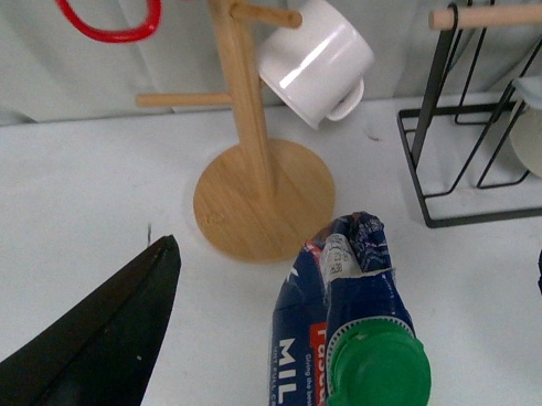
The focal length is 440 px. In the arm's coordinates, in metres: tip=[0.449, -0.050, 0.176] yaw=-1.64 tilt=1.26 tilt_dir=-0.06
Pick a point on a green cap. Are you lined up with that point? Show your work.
Green cap: at (378, 373)
Going straight down, the gripper lands at: (337, 319)
Error right in the picture ~ 0.011 m
Error up in the picture ~ -0.015 m
Picture right, in the arm's axes = (cos(yaw), sin(yaw)) = (cos(-1.64), sin(-1.64)) = (-0.069, -0.998)
Picture up, in the arm's axes = (-sin(yaw), cos(yaw)) = (0.998, -0.069)
Move = error right * picture right + error up * picture up = 0.011 * (-0.069, -0.998) + (-0.015) * (0.998, -0.069) = (-0.016, -0.010) m
Goal = tip + move = (0.449, -0.050) + (-0.016, -0.010) = (0.433, -0.060) m
Length of the move = sqrt((-0.016)**2 + (-0.010)**2) = 0.019 m
Lined up (within 0.02 m)? 0.019 < 0.02, so yes
